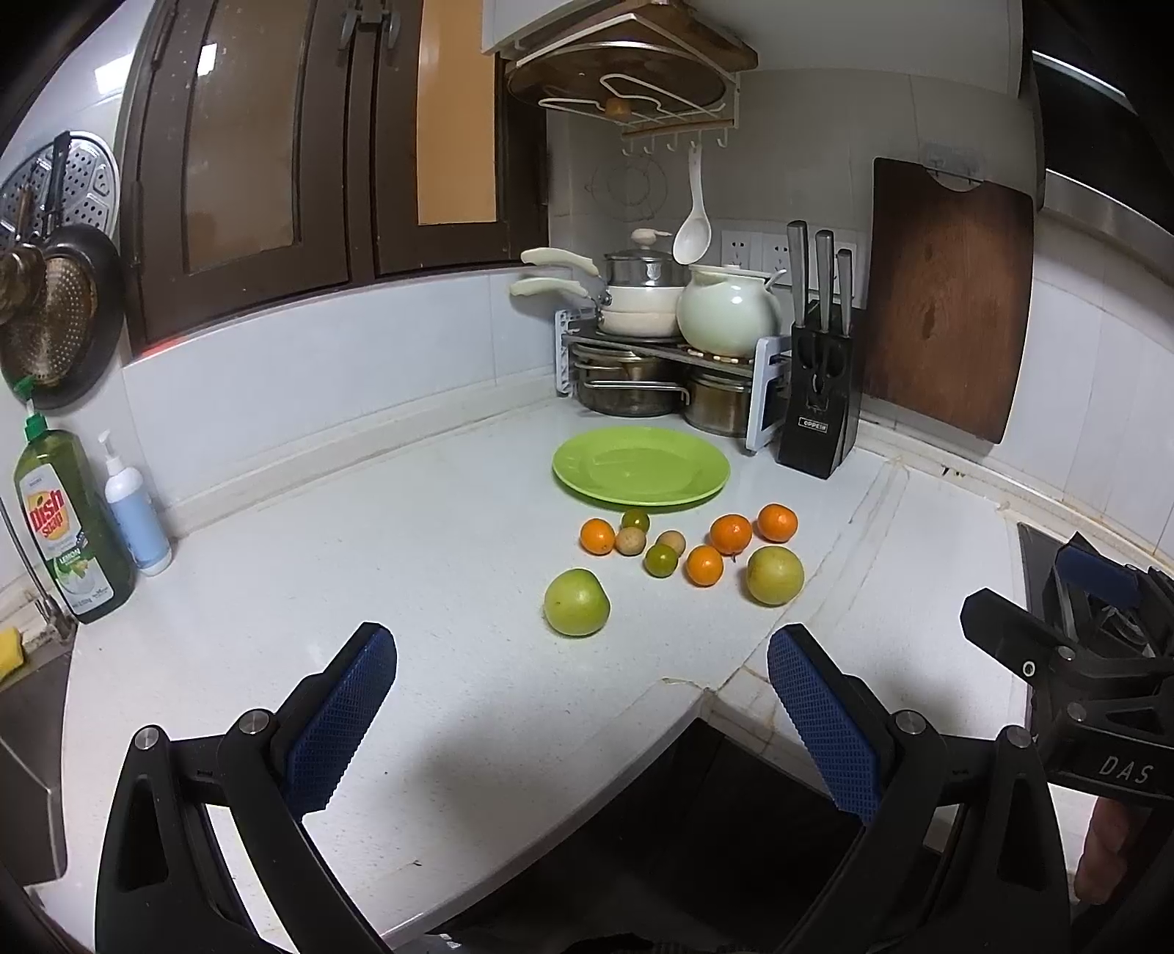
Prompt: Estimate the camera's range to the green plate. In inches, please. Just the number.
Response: 22.9

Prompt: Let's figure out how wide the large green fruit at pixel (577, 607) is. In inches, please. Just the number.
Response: 1.8

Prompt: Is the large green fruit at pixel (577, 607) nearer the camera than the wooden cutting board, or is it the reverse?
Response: large green fruit

